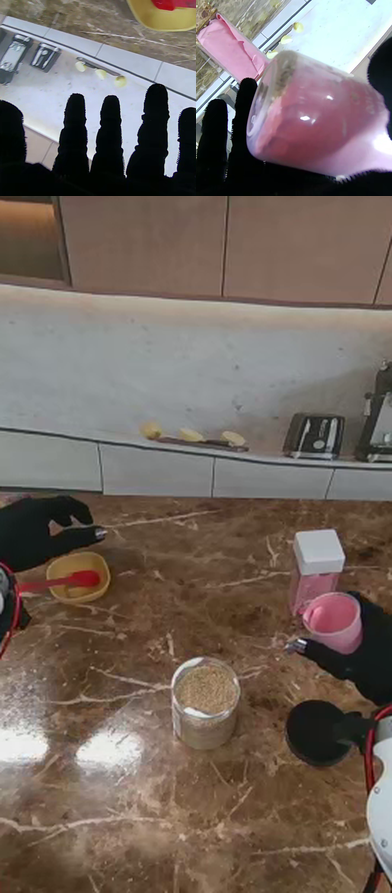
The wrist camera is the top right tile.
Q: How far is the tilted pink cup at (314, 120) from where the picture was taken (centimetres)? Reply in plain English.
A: 6.9 cm, roughly.
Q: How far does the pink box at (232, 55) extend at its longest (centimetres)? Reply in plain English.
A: Around 10.1 cm long.
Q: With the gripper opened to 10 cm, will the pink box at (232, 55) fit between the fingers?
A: Yes
